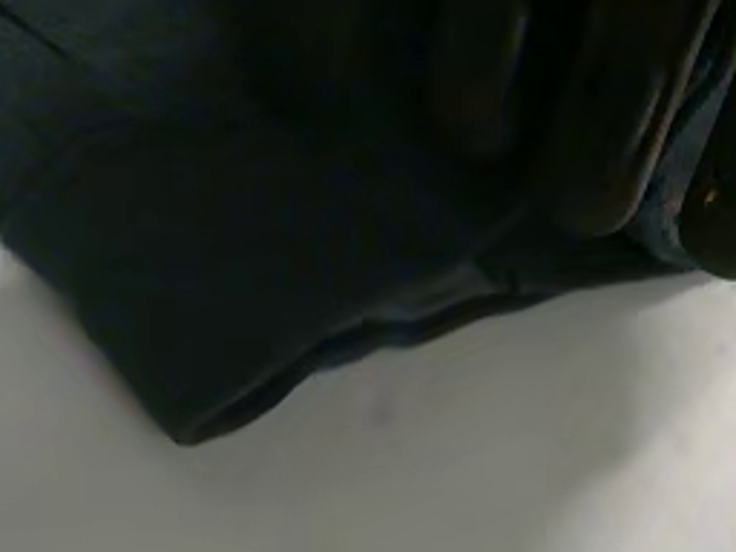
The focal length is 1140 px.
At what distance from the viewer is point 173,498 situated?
130 mm

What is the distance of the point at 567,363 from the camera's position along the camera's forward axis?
173mm

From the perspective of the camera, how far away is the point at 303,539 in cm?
13.4

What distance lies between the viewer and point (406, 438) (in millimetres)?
150

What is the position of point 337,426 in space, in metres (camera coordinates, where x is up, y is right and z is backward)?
(-0.020, -0.004, -0.147)

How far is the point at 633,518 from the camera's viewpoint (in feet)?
0.52

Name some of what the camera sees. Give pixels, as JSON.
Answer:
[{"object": "cloth", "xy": [219, 283]}]

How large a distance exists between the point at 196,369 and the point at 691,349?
92 millimetres

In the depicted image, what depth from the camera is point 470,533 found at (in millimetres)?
144

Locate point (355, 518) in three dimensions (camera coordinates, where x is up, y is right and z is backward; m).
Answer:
(-0.030, -0.002, -0.138)

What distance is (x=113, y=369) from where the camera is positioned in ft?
0.45

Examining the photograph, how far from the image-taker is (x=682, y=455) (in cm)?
17.1
